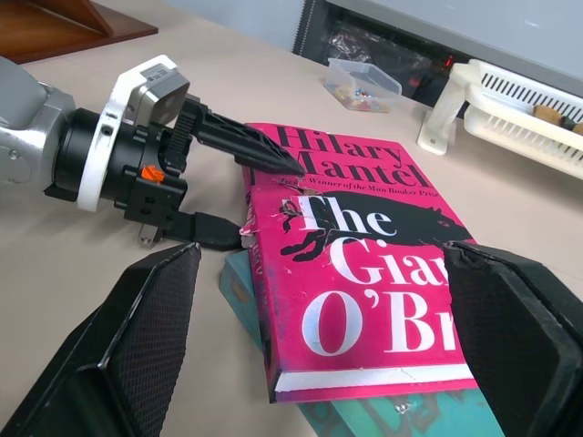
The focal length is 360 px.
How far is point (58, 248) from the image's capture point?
0.226 meters

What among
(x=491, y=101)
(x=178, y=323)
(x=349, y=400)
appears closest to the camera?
(x=178, y=323)

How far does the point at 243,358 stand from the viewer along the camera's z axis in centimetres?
20.4

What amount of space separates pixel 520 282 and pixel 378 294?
134 mm

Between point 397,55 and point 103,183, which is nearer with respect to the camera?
point 103,183

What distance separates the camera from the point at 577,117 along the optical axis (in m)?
0.593

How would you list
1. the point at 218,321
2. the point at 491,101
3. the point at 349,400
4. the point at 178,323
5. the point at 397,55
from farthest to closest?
the point at 397,55, the point at 491,101, the point at 218,321, the point at 349,400, the point at 178,323

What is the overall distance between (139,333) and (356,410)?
13.7cm

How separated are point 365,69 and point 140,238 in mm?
529

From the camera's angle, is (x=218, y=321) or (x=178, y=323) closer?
(x=178, y=323)

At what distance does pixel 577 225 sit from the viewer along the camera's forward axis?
45.2cm

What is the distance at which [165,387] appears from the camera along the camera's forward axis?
0.076 m

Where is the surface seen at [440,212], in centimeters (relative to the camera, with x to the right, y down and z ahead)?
(12.2, -0.4, 28.1)

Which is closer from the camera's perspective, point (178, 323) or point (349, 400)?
point (178, 323)

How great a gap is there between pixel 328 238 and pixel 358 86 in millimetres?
421

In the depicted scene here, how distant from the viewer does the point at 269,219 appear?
232 mm

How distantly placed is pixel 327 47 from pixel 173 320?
1.008 m

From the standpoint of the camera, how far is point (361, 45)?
96.5cm

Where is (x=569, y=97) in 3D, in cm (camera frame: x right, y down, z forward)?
(46.9, -19.6, 58.4)

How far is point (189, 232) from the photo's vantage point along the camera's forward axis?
10.22 inches

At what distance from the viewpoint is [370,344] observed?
17.6 centimetres

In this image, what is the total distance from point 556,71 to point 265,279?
82.9 centimetres

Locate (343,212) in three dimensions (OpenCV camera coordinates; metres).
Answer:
(0.042, -0.003, 0.252)
